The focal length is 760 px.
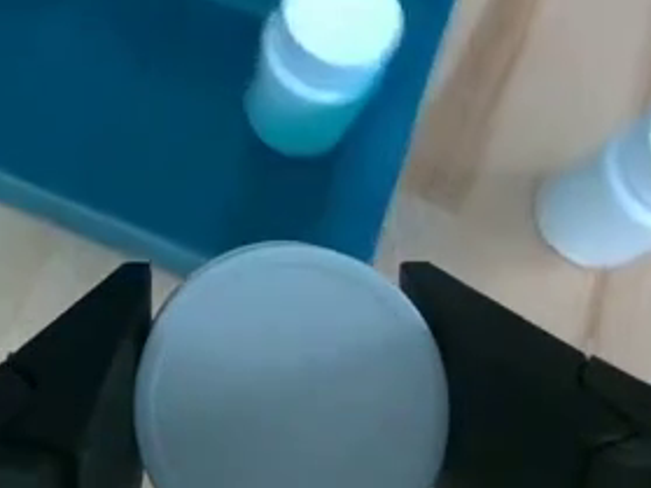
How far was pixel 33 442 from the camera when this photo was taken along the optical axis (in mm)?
60

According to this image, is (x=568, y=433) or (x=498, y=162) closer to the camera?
(x=568, y=433)

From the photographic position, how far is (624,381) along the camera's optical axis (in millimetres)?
75

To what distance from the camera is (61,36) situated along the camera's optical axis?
0.905 ft

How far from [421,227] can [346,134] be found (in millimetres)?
45

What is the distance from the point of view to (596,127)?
317mm

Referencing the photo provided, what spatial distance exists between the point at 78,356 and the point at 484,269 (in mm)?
231

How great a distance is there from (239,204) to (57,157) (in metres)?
0.068

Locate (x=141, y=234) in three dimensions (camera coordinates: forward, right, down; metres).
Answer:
(0.204, -0.051, -0.003)

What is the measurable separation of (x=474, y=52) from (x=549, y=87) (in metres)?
0.033

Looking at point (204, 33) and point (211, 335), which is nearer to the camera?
point (211, 335)

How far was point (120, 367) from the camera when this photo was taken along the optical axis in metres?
0.078

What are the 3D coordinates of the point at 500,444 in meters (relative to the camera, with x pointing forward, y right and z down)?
(0.078, 0.016, 0.019)

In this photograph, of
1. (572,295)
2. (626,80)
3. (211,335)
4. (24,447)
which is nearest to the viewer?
(24,447)

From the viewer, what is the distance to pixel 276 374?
0.281 feet

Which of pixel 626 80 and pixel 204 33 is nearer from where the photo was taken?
pixel 204 33

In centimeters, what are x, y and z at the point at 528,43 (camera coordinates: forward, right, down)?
(32.1, 8.3, -8.3)

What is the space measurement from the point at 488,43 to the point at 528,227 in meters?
0.078

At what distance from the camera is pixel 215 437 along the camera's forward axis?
84 millimetres

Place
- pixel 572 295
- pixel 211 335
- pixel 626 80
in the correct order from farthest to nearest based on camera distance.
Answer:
pixel 626 80 → pixel 572 295 → pixel 211 335

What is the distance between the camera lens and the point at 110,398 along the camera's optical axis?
7.5 centimetres

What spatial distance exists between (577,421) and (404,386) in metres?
0.024

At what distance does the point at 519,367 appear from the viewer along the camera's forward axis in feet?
0.251
